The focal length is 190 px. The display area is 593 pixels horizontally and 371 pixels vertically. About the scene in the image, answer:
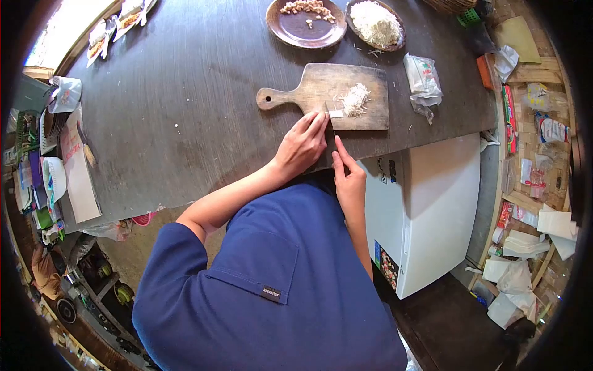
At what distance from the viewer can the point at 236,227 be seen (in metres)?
0.34

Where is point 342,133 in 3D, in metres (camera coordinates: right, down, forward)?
(0.116, -0.109, 0.437)

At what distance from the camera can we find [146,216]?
1202 mm

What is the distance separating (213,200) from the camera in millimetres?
365

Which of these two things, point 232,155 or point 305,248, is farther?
point 232,155

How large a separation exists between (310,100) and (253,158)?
0.19 metres

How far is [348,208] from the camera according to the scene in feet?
1.21

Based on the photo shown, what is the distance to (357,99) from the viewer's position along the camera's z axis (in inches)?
15.78

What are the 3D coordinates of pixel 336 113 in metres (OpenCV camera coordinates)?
(0.096, -0.151, 0.413)

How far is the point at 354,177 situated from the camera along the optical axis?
0.37m

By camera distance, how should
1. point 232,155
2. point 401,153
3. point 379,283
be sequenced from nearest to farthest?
point 232,155
point 401,153
point 379,283

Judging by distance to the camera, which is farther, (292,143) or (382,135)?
(382,135)

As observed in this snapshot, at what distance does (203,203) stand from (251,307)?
264mm

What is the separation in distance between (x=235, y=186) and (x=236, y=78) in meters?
0.25

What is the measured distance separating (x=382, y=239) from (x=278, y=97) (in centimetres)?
89.4

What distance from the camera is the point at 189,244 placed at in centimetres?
25.7

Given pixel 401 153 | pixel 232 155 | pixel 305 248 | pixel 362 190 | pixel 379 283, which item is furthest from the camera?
pixel 379 283

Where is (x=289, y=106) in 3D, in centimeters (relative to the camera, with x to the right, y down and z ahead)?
(-1.1, -16.5, 41.4)

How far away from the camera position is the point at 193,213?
35.1 centimetres

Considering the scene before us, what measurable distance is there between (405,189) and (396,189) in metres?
0.06

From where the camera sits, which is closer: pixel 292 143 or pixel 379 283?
pixel 292 143

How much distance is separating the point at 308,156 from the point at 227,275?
27.4cm

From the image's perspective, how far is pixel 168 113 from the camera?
0.39 meters
